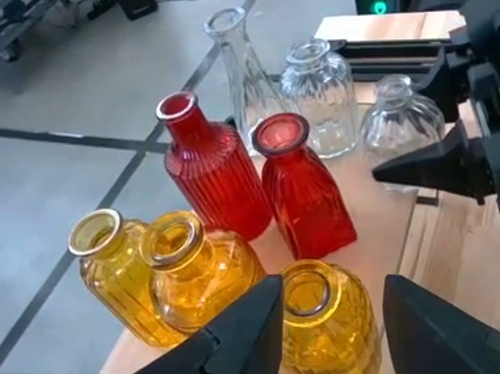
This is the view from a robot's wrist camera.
Operator: From the camera's view, does putting your hand on the right side of the red vase located at (299, 184) and pushing move the red vase located at (299, 184) toward the amber vase located at (106, 235)?
Robot: yes
Operator: Which sits closer to the frame's right border: the red vase located at (299, 184) or the amber vase located at (106, 235)?
Robot: the red vase
